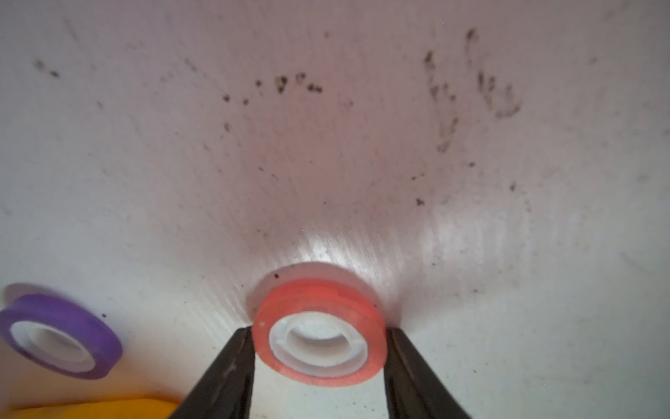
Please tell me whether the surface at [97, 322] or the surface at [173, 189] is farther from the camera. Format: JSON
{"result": "surface at [97, 322]"}
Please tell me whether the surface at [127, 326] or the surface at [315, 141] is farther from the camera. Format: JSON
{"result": "surface at [127, 326]"}
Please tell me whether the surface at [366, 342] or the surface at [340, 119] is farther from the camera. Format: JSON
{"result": "surface at [366, 342]"}
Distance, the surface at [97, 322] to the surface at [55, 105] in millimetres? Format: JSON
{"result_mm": 99}
